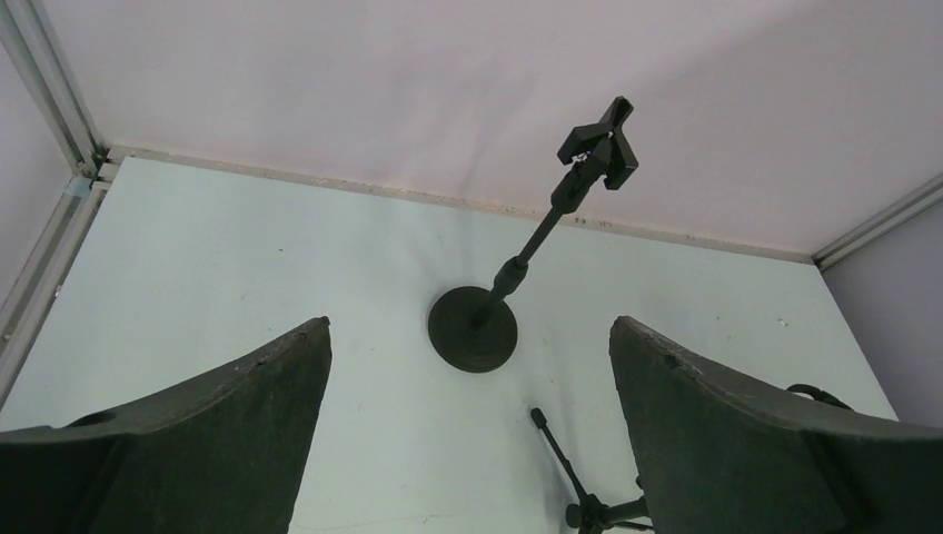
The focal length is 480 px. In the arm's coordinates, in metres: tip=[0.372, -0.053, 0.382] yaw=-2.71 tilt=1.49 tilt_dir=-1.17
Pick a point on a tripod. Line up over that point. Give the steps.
Tripod: pixel (584, 512)
Going straight down, the gripper lands at: (360, 513)
Gap right in the picture ~ 0.214 m
Gap up in the picture ~ 0.004 m
Picture right, in the arm's axes = (cos(yaw), sin(yaw)) = (cos(-2.71), sin(-2.71)) = (-0.908, -0.418)
Picture up, in the arm's axes = (-sin(yaw), cos(yaw)) = (0.418, -0.908)
Move = gap right * picture right + gap up * picture up = 0.214 * (-0.908, -0.418) + 0.004 * (0.418, -0.908) = (-0.193, -0.093) m
Goal = tip + move = (0.372, -0.053) + (-0.193, -0.093) = (0.179, -0.146) m
Length of the move = sqrt((-0.193)**2 + (-0.093)**2) = 0.214 m
Already lined up (within 0.02 m)? 0.214 >= 0.02, so no
